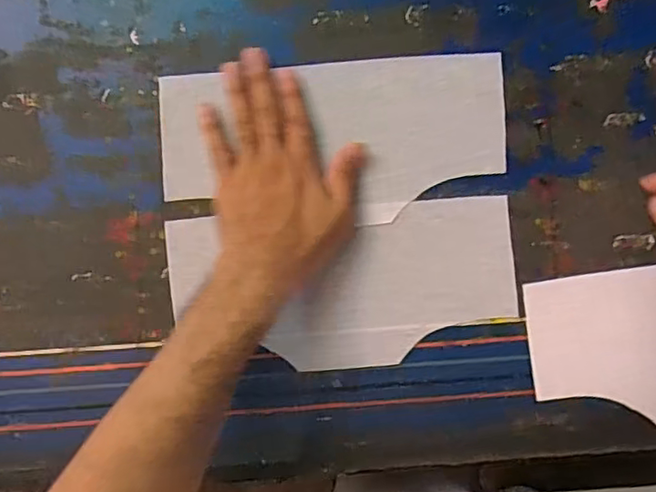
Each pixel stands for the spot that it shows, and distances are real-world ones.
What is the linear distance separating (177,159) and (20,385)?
0.770 ft

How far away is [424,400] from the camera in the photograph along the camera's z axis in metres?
0.50

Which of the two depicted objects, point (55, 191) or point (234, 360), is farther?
point (55, 191)

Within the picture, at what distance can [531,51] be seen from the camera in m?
0.48

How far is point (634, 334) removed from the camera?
487mm

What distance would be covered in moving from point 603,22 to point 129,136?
0.40m

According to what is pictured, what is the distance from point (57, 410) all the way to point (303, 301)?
23.0 centimetres

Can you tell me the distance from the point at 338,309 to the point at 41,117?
296 millimetres

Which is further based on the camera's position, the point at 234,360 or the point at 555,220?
the point at 555,220

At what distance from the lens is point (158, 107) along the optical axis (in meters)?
0.48

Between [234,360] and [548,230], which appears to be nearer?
[234,360]

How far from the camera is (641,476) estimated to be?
0.51 m

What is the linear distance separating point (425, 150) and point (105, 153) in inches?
10.49

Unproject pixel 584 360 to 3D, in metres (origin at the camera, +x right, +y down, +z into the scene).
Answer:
(0.217, 0.097, 0.487)

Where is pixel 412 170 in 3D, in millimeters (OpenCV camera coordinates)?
(70, -62, 477)

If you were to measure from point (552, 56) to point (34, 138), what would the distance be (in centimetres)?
43.7

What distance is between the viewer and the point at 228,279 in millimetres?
409

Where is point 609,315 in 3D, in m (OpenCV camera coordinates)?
(0.238, 0.059, 0.486)

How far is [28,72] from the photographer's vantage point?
0.48 meters

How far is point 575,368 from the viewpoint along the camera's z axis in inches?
19.17

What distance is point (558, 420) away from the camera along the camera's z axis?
49.2 centimetres
